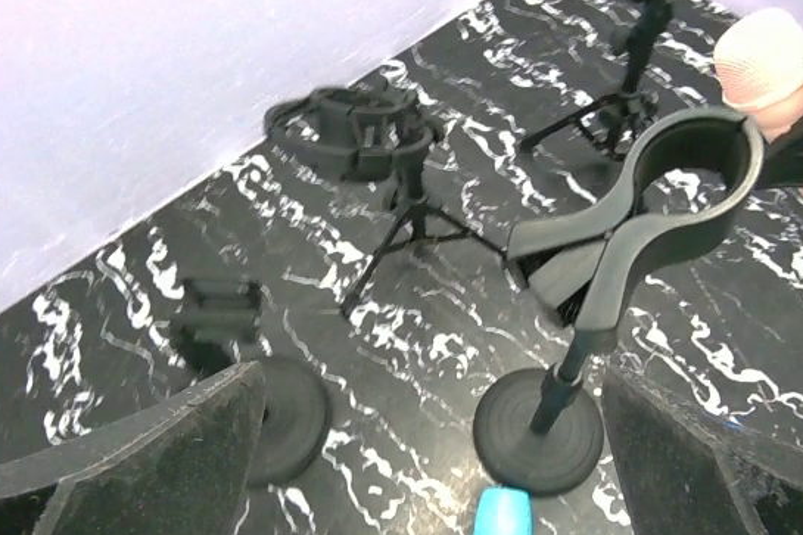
1. Should someone behind the camera, looking the same way, grab the peach microphone seen at (766, 59) with their left or right hand to avoid reaching across their body?
right
2. Which half of the frame is the worse place to drop a tool that must not touch the peach microphone seen at (766, 59), left or right?
right
